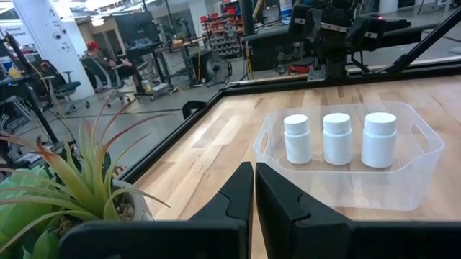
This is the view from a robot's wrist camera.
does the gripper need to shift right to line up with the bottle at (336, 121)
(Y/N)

Y

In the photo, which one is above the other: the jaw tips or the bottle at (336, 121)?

In the photo, the bottle at (336, 121) is above the jaw tips.

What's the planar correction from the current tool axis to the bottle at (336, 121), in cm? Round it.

Move the gripper 13 cm right and 4 cm down.

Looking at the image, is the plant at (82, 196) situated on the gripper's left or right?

Left, judging by the image.

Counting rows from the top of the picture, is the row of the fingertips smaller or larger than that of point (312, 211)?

The row number is smaller for the fingertips.

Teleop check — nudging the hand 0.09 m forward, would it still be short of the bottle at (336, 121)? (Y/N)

Y

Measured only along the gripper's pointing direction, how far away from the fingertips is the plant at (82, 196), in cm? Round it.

2 cm or so.

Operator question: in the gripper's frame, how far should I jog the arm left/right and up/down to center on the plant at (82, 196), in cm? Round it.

To center the plant at (82, 196) on the tool axis, the gripper moves 10 cm left and 3 cm down.

